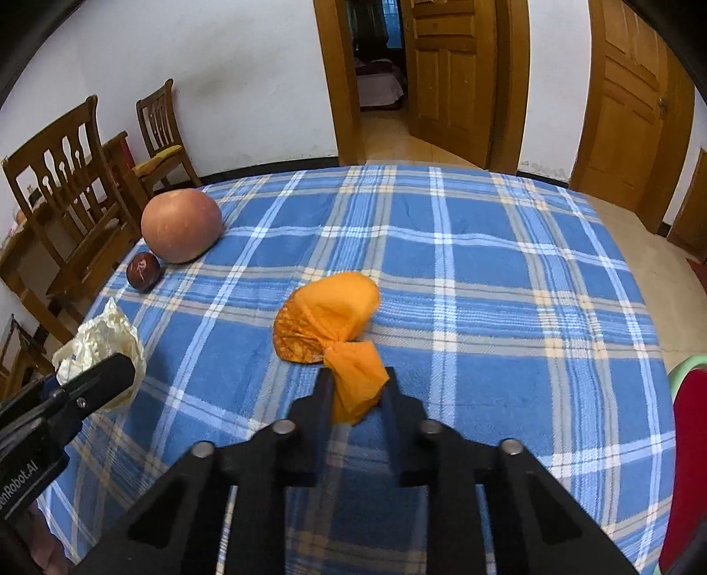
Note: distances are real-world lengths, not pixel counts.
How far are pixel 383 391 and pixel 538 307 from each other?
11.3 centimetres

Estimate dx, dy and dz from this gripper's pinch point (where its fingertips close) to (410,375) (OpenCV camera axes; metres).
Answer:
(0.027, -0.003, 0.000)

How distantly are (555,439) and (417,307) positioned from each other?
108 millimetres

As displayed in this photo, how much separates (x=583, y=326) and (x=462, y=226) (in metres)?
0.117

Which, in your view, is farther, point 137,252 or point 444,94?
point 444,94

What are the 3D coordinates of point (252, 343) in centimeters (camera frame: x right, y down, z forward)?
(-6.0, 2.1, 15.2)

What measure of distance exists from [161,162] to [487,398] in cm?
178.8

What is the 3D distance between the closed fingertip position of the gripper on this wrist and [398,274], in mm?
75

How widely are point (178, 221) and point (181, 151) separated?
1662mm

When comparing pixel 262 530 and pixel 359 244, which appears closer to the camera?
pixel 262 530

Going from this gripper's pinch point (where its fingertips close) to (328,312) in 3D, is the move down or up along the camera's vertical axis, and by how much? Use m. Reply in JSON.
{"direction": "up", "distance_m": 0.034}

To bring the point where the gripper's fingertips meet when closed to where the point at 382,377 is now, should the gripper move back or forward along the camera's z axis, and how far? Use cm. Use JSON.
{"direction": "back", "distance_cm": 1.9}

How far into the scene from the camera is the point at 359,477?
10.3 centimetres

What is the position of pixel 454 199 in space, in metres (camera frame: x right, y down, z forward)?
(0.089, -0.095, 0.214)

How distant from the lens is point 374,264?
0.177 meters

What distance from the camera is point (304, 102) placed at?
1095 mm

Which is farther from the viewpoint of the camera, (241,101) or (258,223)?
(241,101)

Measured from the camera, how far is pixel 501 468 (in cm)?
5.8

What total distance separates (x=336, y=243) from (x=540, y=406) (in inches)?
6.67

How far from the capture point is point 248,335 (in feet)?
0.511

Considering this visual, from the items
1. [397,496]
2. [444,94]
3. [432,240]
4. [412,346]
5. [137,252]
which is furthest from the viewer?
[444,94]

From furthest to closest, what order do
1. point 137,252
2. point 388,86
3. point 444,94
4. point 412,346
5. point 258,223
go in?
point 388,86
point 444,94
point 137,252
point 258,223
point 412,346

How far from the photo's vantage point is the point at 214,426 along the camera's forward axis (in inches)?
4.82

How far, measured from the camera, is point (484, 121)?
1.164 m

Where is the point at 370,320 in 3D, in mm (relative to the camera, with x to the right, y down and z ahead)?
(9, 7, 151)

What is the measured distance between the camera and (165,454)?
0.112 meters

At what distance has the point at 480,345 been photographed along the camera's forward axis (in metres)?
0.133
